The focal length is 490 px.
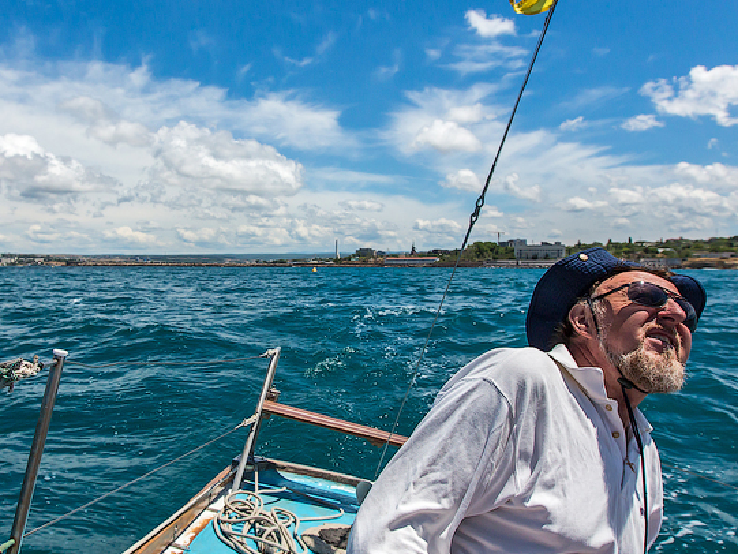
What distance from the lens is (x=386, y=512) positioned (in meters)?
1.18

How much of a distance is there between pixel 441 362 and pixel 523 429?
8187mm

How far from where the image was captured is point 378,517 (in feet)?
3.87

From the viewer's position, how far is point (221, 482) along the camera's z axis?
11.5 ft

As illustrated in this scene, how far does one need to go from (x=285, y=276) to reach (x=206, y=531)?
41.2 metres

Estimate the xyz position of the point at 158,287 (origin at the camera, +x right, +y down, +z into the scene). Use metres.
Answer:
(-13.26, 0.66, 30.19)

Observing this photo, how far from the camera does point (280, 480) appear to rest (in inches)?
151

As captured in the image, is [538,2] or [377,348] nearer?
[538,2]

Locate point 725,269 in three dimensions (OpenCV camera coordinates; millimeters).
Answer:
(48049, -1023, 67619)

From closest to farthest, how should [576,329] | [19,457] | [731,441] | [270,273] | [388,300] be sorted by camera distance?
[576,329], [19,457], [731,441], [388,300], [270,273]

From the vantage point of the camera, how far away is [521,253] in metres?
51.2

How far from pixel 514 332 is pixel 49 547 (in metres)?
10.0

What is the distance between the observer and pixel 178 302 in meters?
20.3

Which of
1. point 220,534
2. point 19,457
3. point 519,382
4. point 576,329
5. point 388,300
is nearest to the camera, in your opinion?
point 519,382

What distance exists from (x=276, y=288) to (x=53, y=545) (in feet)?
76.8

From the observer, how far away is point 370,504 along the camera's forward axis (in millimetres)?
1222

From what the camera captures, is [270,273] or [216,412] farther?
[270,273]

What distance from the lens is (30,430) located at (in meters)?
6.11

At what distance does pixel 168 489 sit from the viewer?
4642 mm

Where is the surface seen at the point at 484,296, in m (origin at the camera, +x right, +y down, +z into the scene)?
(4.92, 0.85, 21.02)

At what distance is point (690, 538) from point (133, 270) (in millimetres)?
68224

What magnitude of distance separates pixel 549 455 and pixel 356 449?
4.68 metres

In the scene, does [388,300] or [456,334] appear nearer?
[456,334]
